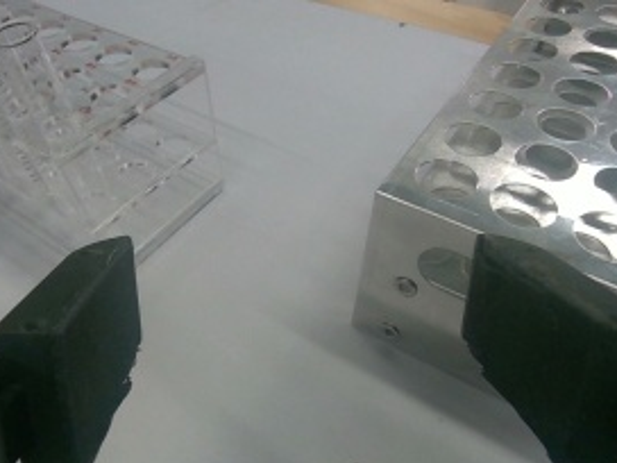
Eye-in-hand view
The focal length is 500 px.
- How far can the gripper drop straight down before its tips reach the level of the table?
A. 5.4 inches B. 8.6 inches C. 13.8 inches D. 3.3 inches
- D. 3.3 inches
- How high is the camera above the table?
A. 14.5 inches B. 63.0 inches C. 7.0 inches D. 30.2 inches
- C. 7.0 inches
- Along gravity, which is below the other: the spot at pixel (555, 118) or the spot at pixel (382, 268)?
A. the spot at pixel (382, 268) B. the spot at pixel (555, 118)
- A. the spot at pixel (382, 268)
